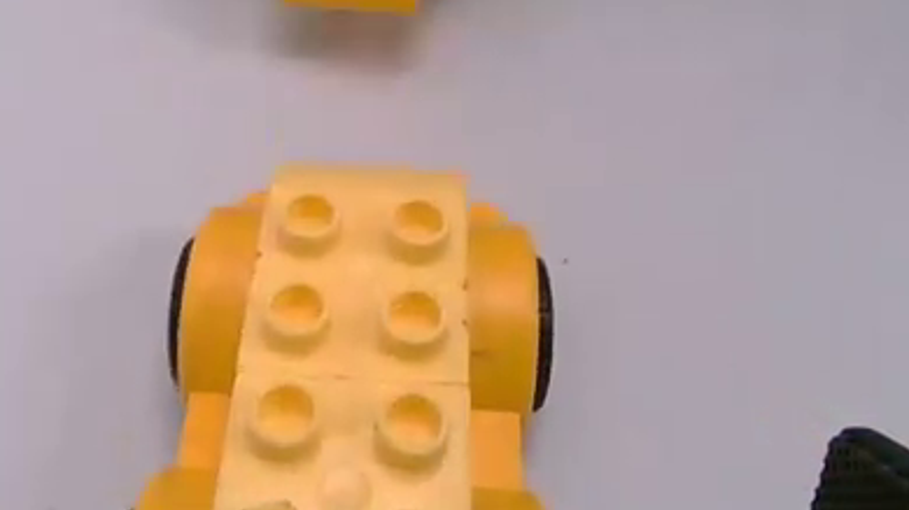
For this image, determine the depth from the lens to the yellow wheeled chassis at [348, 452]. 11.4 centimeters
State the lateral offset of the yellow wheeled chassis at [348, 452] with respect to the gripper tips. Left by 0.4 centimeters
